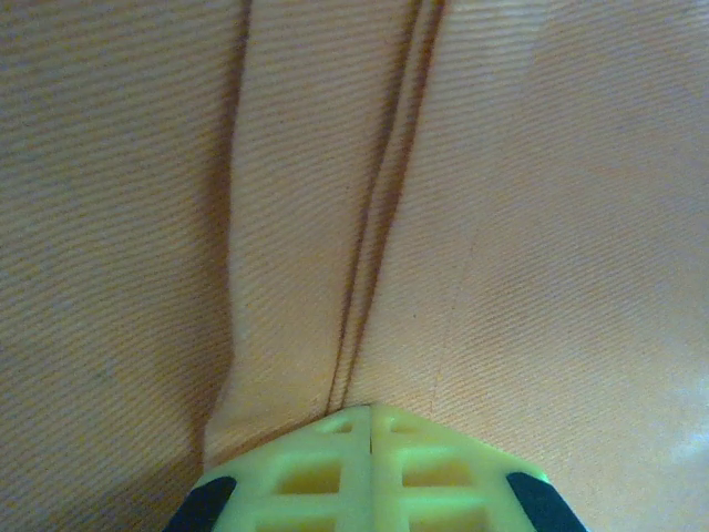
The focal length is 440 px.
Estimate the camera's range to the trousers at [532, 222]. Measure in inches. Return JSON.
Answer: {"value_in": 3.8}
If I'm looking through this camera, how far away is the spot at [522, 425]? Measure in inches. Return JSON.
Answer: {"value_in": 4.4}
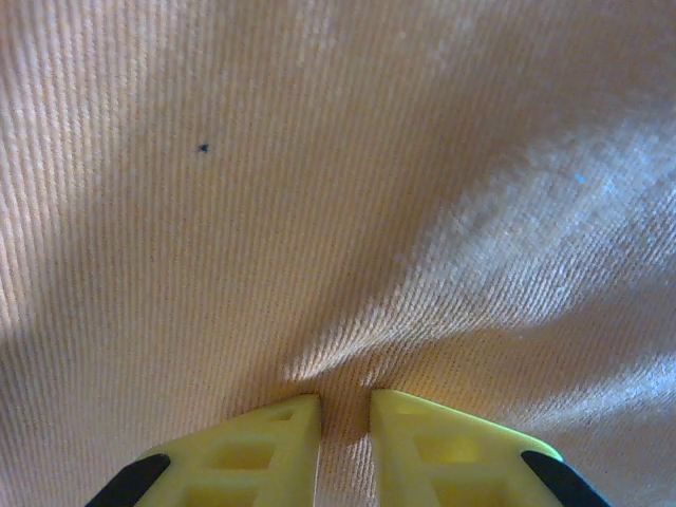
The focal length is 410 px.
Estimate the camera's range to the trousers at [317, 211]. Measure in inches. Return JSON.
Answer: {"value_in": 2.8}
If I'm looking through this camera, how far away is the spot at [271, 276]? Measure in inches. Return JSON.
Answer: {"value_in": 3.0}
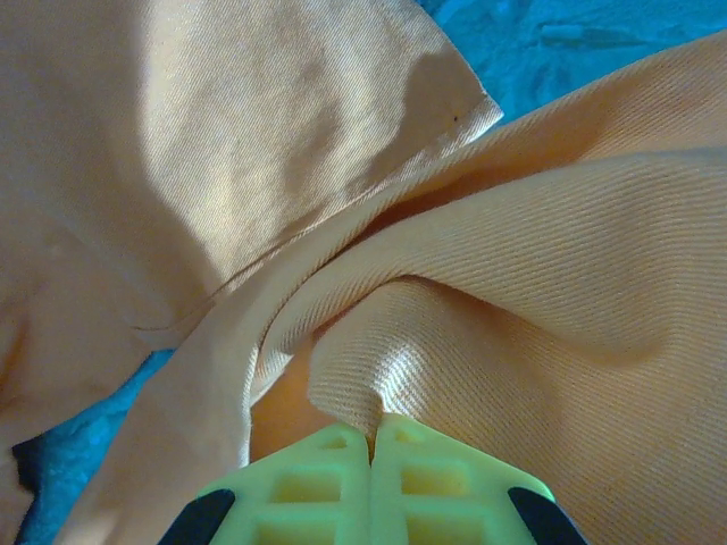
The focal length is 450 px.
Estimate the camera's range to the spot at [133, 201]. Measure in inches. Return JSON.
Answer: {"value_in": 9.7}
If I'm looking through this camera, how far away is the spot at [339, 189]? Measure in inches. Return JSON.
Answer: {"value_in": 10.2}
